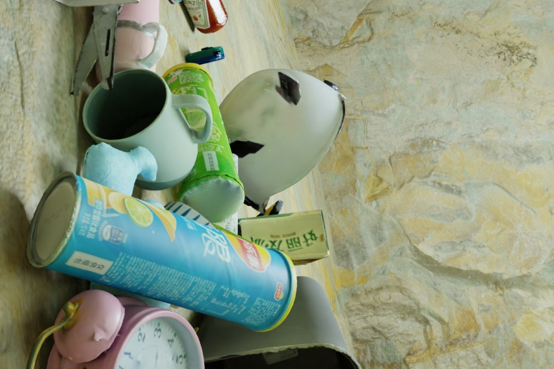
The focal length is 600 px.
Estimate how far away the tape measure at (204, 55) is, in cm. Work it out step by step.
Edge pixels: (185, 60), (224, 51)
Physical span across the view ≈ 6.2 cm
Apparent span = √((224 − 185)² + (60 − 51)²) = 40 px
Distance = focal length × physical span / apparent span = 600 × 6.2 / 40 = 93.0 cm
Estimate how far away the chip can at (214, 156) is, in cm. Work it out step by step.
Edge pixels: (194, 63), (212, 222)
Physical span across the view ≈ 18.6 cm
Apparent span = √((212 − 194)² + (222 − 63)²) = 160 px
Distance = focal length × physical span / apparent span = 600 × 18.6 / 160 = 69.8 cm
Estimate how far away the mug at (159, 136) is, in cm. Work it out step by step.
Edge pixels: (86, 99), (196, 158)
Physical span across the view ≈ 12.1 cm
Apparent span = √((196 − 86)² + (158 − 99)²) = 125 px
Distance = focal length × physical span / apparent span = 600 × 12.1 / 125 = 58.1 cm
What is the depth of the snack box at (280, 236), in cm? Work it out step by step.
Edge pixels: (238, 234), (324, 225)
Physical span across the view ≈ 12.6 cm
Apparent span = √((324 − 238)² + (234 − 225)²) = 86 px
Distance = focal length × physical span / apparent span = 600 × 12.6 / 86 = 87.9 cm
